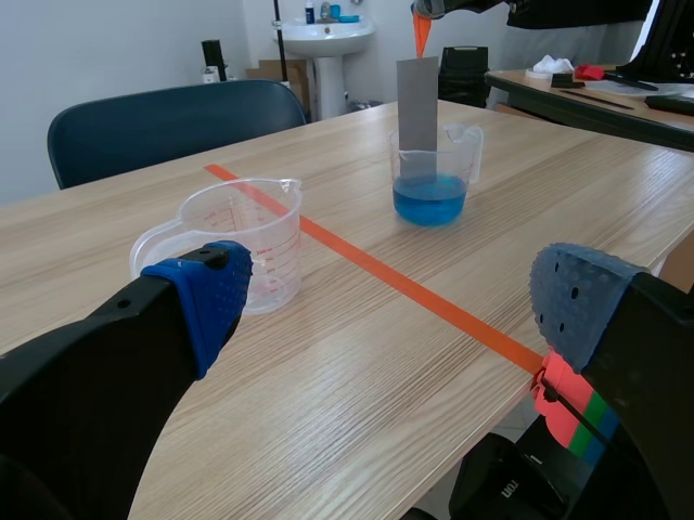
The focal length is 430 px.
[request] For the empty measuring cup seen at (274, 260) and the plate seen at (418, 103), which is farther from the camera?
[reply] plate
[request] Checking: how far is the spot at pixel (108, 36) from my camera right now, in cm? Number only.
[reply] 160.7
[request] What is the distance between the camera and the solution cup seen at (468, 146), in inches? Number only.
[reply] 16.4
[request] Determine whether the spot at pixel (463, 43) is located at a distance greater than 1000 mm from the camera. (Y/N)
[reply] Y
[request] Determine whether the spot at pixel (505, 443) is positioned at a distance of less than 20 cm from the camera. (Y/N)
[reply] N
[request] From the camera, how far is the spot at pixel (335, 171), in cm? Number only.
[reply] 59.8
